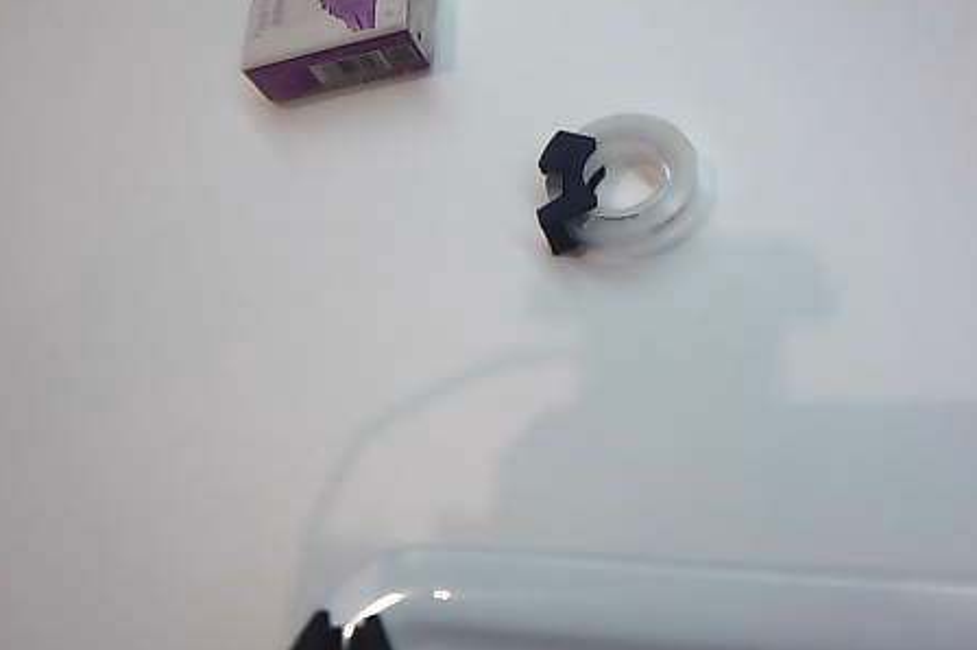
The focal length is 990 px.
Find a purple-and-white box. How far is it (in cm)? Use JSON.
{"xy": [345, 20], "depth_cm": 39.1}
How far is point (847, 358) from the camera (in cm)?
27.7
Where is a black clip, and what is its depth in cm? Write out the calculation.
Position in the image: (568, 151)
Opposite edges: (567, 252), (572, 134)
Size in pixels = sqrt((572 - 567)^2 + (252 - 134)^2) = 118 px
Physical size: about 4.0 cm
Depth = focal length * physical size / size in pixels = 990 * 4.0 / 118 = 33.6 cm
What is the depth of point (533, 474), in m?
0.29
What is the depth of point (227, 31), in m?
0.47
